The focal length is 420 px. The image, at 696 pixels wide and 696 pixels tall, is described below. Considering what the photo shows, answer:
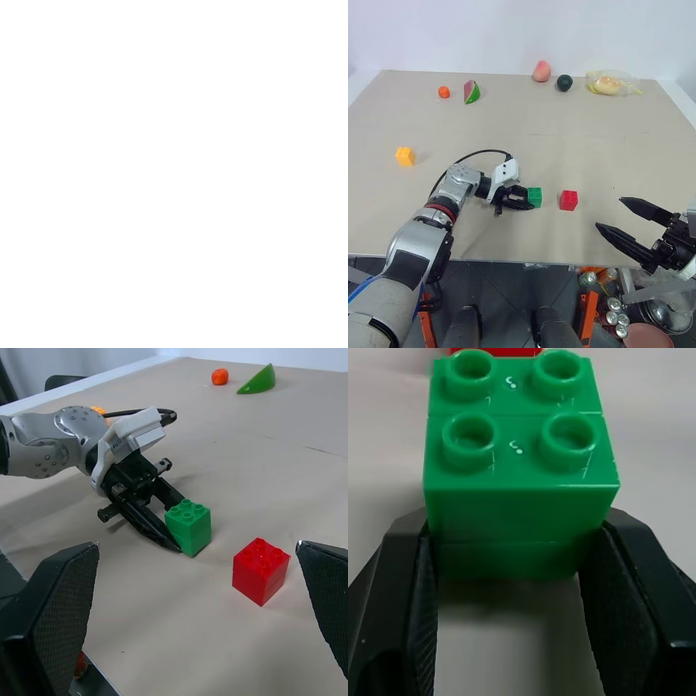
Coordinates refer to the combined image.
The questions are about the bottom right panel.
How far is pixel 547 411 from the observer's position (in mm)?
83

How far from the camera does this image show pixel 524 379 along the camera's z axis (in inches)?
3.44

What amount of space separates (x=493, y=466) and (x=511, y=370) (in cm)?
2.7

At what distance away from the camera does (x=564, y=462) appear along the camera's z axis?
0.07 metres

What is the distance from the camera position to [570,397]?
85 millimetres

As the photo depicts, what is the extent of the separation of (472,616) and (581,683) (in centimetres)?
2.4

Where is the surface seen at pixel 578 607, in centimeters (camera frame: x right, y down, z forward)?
(1.1, 1.8, 9.0)

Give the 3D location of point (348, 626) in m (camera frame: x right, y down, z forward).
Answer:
(-0.028, 0.017, 0.065)

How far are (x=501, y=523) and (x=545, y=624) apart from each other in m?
0.02

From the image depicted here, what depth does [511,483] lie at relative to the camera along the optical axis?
0.07 metres

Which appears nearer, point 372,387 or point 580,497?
point 580,497

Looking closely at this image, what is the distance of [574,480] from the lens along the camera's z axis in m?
0.07

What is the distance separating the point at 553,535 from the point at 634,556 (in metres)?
0.02

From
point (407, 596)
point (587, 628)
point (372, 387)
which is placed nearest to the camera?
point (407, 596)

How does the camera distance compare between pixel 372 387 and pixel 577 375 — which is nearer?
pixel 577 375

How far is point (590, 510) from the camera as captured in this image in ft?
0.26

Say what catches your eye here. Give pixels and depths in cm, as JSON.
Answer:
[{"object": "green cube", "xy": [515, 469], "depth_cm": 7.5}]

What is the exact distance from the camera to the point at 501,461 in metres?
0.08
